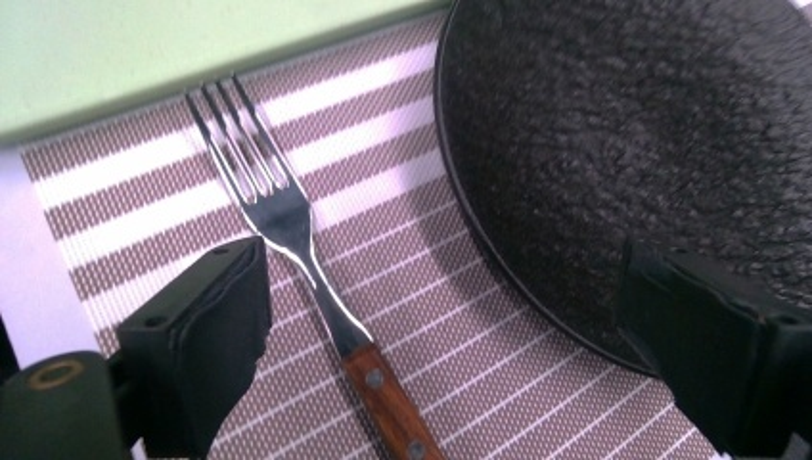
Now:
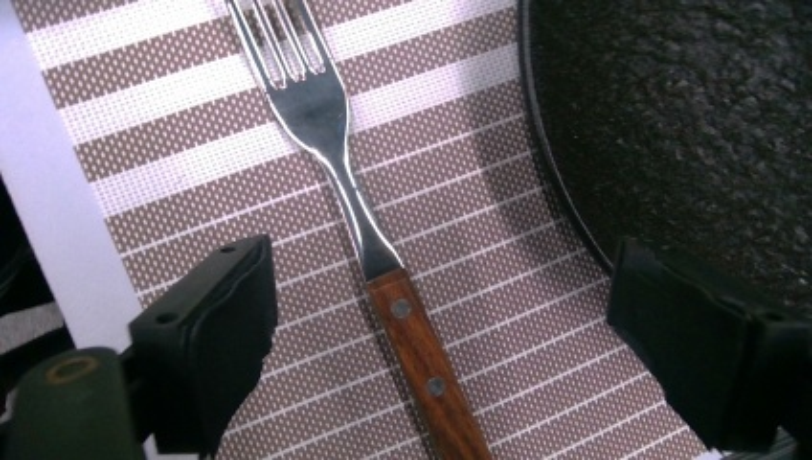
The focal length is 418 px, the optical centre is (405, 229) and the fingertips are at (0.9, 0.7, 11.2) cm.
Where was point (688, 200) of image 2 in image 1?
[602, 252]
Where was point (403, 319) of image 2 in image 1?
[377, 388]
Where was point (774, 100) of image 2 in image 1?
[647, 168]
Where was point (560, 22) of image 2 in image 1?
[470, 129]
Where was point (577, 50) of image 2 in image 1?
[487, 147]
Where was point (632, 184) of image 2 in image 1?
[554, 244]
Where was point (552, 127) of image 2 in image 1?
[478, 207]
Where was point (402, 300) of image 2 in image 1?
[374, 370]
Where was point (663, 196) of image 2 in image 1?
[581, 251]
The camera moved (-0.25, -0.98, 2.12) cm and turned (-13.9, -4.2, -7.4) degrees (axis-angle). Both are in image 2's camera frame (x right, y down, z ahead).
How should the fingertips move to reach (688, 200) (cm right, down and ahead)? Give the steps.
In image 1: (602, 252)
Lens distortion: small
Without the rotation = (602, 252) rotated by (13.9, 4.2, 7.4) degrees = (645, 178)
Parallax in x = 645 - 688 = -43 px
Pixels from centre = 645 - 405 = 240 px
Depth = (focal length * move right - pixels from centre * move ahead) / parallax = (418 * (-0.25) - 240 * 2.12) / (-43) = (-104.5 - 508.8) / (-43) = -613.3 / (-43) = 14.3 cm
Right of the camera = (x - centre x) * depth / focal length = (688 - 405) * 14.3 / 418 = 9.7 cm
Down from the camera = (y - centre y) * depth / focal length = (200 - 229) * 14.3 / 418 = -1.0 cm
From the fingertips = (right, down, depth) - fingertips = (9.7, -1.0, 14.3) - (0.9, 0.7, 11.2) = (8.8, -1.7, 3.1) cm
Between the fingers? no
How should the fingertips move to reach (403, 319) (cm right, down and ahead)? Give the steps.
In image 1: (377, 388)
Lens distortion: small
Without the rotation = (377, 388) rotated by (13.9, 4.2, 7.4) degrees = (396, 277)
Parallax in y = 277 - 319 = -42 px
Pixels from centre = 277 - 229 = 48 px
Depth = (focal length * move down - pixels from centre * move ahead) / parallax = (418 * (-0.98) - 48 * 2.12) / (-42) = (-409.64 - 101.76) / (-42) = -511.4 / (-42) = 12.2 cm
Right of the camera = (x - centre x) * depth / focal length = (403 - 405) * 12.2 / 418 = -0.1 cm
Down from the camera = (y - centre y) * depth / focal length = (319 - 229) * 12.2 / 418 = 2.6 cm
From the fingertips = (right, down, depth) - fingertips = (-0.1, 2.6, 12.2) - (0.9, 0.7, 11.2) = (-1.0, 1.9, 1.0) cm
Between the fingers? no
